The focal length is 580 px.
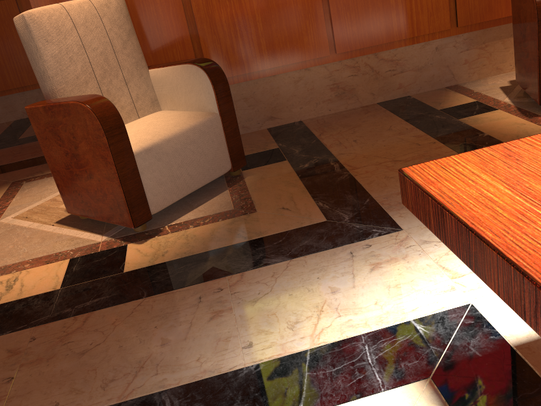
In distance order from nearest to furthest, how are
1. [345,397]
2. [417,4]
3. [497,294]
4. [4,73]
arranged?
[497,294], [345,397], [417,4], [4,73]

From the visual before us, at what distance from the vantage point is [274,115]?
11.8 ft

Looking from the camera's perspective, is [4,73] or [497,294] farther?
[4,73]

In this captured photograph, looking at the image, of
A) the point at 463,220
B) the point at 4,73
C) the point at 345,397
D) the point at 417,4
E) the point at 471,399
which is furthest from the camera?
the point at 4,73

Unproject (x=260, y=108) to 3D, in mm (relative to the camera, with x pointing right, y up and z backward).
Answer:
(-62, 588, -3558)

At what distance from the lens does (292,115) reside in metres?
3.61

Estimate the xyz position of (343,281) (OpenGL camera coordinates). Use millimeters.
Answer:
(234, -250, -1848)

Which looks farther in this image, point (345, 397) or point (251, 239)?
point (251, 239)

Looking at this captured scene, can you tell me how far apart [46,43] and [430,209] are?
6.77 ft

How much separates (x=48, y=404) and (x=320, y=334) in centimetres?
76

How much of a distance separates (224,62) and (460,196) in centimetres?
256

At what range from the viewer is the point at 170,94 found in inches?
114

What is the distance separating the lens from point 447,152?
267cm

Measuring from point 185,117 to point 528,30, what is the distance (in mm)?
1815

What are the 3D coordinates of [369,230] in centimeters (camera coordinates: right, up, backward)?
(36, -10, -212)

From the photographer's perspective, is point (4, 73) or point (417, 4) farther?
point (4, 73)

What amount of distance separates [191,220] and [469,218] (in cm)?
171

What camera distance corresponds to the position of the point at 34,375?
1721 millimetres

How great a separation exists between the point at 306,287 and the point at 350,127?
1.65 metres

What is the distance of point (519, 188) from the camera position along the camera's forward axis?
40.2 inches

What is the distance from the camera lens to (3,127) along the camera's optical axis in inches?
206

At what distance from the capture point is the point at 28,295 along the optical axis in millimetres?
2185

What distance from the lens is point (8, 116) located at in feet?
17.8
